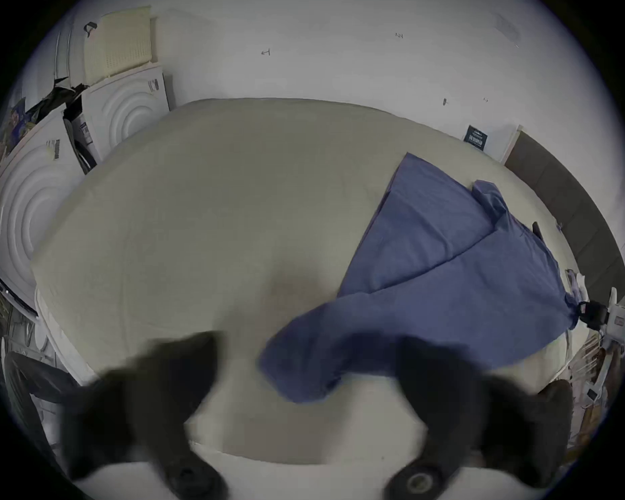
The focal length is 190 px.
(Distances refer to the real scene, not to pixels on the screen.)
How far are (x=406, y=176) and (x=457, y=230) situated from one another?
0.450 feet

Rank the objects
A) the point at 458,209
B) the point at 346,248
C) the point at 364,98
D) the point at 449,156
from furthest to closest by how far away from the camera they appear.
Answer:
the point at 364,98 > the point at 449,156 > the point at 458,209 > the point at 346,248

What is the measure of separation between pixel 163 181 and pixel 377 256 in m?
0.361

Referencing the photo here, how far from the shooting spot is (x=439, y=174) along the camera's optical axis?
1.108 ft

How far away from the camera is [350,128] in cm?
47.3

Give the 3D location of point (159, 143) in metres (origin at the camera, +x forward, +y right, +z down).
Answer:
(0.370, -0.431, -0.304)

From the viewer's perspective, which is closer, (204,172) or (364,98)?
(204,172)

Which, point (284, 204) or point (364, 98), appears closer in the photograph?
point (284, 204)

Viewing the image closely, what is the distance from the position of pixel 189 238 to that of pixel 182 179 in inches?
5.86

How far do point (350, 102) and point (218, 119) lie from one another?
673mm

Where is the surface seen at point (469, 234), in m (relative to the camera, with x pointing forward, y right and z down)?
(0.240, 0.252, -0.025)

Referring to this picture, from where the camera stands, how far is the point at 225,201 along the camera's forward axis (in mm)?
233

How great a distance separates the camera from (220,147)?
33.7 centimetres

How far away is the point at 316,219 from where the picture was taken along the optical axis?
0.741ft

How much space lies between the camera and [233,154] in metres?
0.317

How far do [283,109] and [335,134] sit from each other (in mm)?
330

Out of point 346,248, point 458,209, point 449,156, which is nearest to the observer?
point 346,248

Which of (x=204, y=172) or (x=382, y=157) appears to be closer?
(x=204, y=172)

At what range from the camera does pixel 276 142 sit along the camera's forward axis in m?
0.359

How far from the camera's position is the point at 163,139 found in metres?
0.391

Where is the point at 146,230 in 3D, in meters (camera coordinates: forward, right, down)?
(0.192, -0.222, -0.027)

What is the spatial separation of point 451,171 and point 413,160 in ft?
0.493

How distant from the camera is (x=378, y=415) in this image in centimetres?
11.2
